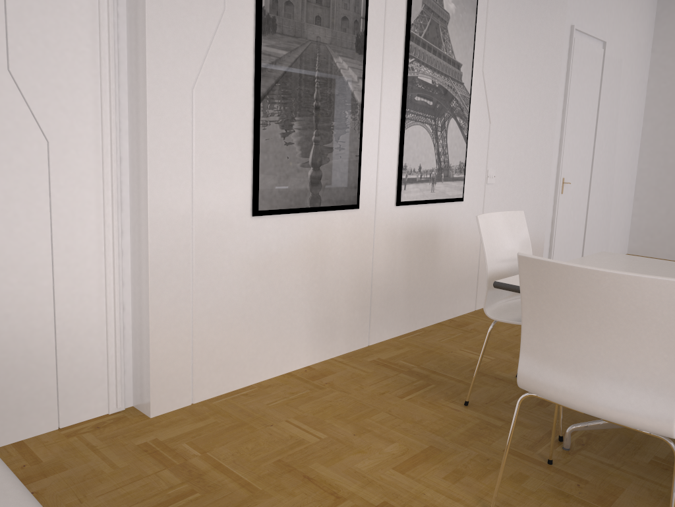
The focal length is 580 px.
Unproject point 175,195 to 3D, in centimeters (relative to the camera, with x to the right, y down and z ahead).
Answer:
(-71, -20, 255)

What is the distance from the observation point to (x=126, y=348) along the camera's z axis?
8.74 ft

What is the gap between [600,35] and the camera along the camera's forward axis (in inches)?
238

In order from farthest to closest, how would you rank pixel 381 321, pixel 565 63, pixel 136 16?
pixel 565 63
pixel 381 321
pixel 136 16

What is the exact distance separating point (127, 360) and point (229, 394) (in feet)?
1.72

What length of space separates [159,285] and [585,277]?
174cm

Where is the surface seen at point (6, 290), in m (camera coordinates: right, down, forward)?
(-1.28, 0.19, 2.26)

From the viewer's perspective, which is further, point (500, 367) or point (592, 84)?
point (592, 84)

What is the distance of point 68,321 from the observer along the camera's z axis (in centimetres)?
246

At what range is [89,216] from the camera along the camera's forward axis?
2.46m

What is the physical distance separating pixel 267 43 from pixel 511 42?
95.3 inches

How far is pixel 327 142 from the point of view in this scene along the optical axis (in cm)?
316

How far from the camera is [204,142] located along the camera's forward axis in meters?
2.62

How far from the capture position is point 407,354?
356 centimetres

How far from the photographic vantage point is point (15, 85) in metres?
2.19

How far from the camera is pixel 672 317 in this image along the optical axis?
1.56 metres

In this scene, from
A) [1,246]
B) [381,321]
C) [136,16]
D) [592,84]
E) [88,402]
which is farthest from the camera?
[592,84]

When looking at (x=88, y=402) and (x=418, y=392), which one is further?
(x=418, y=392)

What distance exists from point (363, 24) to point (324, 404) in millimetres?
2039

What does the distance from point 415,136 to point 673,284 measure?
2.35 m

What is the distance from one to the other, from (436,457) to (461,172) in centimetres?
230

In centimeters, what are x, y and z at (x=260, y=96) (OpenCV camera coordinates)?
(-37, -69, 279)

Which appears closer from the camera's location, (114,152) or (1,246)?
(1,246)
